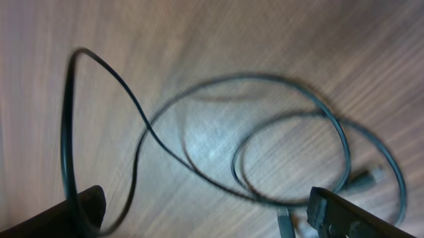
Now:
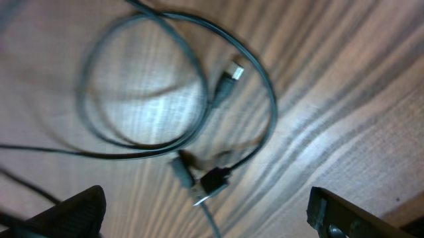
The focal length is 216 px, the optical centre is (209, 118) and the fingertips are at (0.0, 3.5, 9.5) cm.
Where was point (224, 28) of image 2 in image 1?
[384, 144]
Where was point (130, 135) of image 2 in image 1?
[255, 183]
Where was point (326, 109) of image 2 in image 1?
out of view
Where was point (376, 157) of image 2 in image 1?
out of view
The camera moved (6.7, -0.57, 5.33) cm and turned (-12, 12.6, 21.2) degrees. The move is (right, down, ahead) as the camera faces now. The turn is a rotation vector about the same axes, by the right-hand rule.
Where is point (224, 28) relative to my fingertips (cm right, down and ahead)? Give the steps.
Same point in image 1: (384, 144)
Lens distortion: small
Without the rotation = (384, 144) rotated by (12, -12.6, -21.2) degrees = (310, 49)
Parallax in x = 310 - 224 = 86 px
Pixels from centre = 310 - 209 = 101 px
Depth = (focal length * move right - pixels from centre * move ahead) / parallax = (216 * 6.7 - 101 * 5.33) / 86 = (1447.2 - 538.33) / 86 = 908.87 / 86 = 10.6 cm
Right of the camera = (x - centre x) * depth / focal length = (224 - 209) * 10.6 / 216 = 0.7 cm
Down from the camera = (y - centre y) * depth / focal length = (28 - 118) * 10.6 / 216 = -4.4 cm
Offset = (right, down, depth) - fingertips = (0.7, -4.4, 10.6) - (0.0, 3.5, 9.5) = (0.7, -7.9, 1.1) cm
Between the fingers? no
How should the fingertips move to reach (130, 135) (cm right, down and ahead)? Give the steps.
Same point in image 1: (255, 183)
Lens distortion: small
Without the rotation = (255, 183) rotated by (12, -12.6, -21.2) degrees = (218, 124)
Parallax in x = 218 - 130 = 88 px
Pixels from centre = 218 - 209 = 9 px
Depth = (focal length * move right - pixels from centre * move ahead) / parallax = (216 * 6.7 - 9 * 5.33) / 88 = (1447.2 - 47.97) / 88 = 1399.23 / 88 = 15.9 cm
Right of the camera = (x - centre x) * depth / focal length = (130 - 209) * 15.9 / 216 = -5.8 cm
Down from the camera = (y - centre y) * depth / focal length = (135 - 118) * 15.9 / 216 = 1.3 cm
Offset = (right, down, depth) - fingertips = (-5.8, 1.3, 15.9) - (0.0, 3.5, 9.5) = (-5.8, -2.2, 6.4) cm
Between the fingers? no
